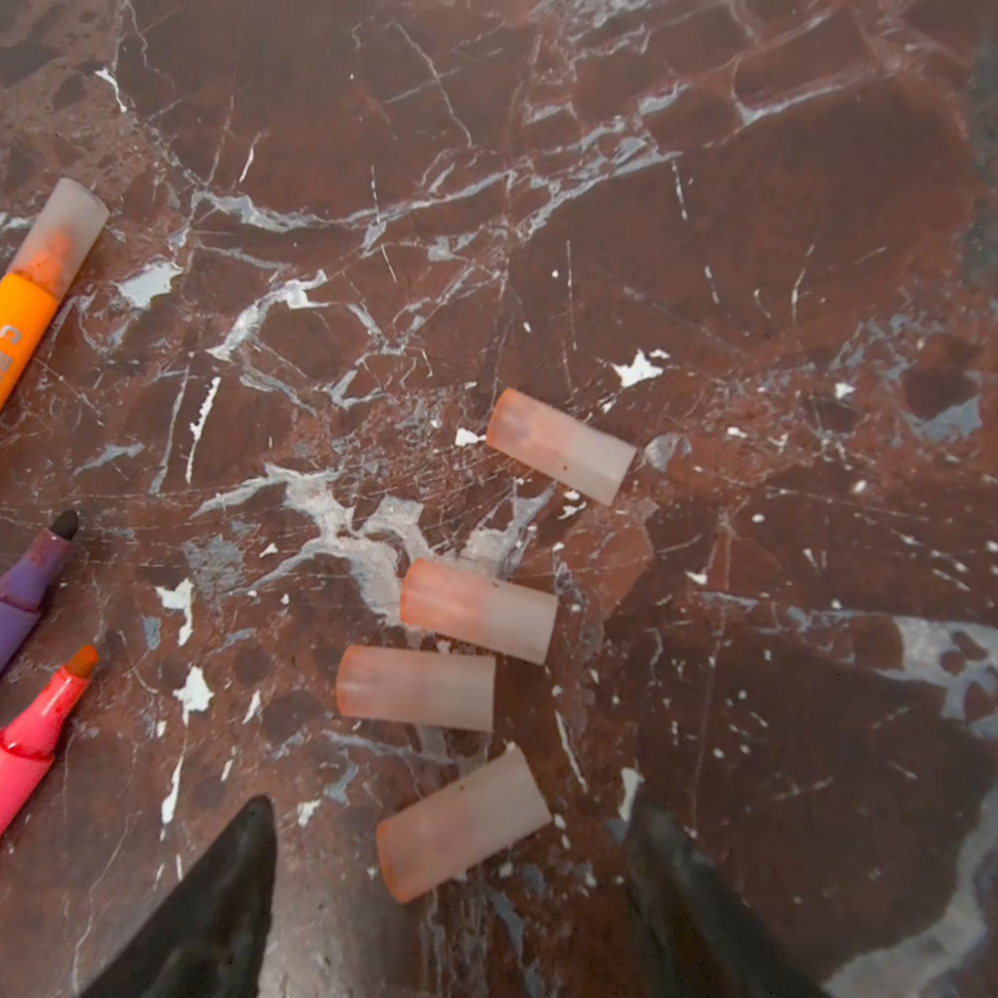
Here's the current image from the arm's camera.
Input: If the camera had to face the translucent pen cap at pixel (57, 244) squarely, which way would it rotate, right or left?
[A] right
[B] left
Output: [B] left
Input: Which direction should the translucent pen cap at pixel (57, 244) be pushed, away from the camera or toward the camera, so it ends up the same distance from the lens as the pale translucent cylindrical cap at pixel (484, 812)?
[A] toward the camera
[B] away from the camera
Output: [A] toward the camera
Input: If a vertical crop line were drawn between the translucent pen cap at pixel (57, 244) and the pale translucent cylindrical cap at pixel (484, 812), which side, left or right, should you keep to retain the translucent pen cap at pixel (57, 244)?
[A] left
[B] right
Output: [A] left
